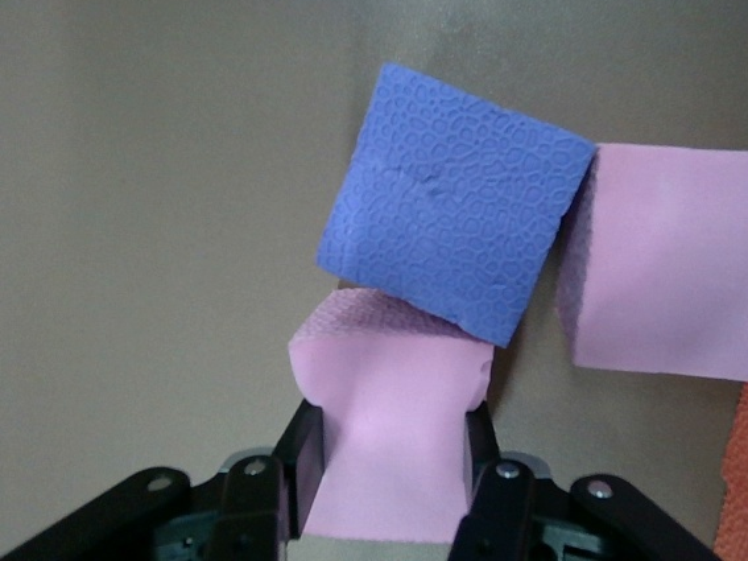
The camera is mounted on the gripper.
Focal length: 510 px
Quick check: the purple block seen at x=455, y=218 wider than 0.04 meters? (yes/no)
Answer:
yes
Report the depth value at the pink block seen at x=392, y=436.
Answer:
0.144 meters
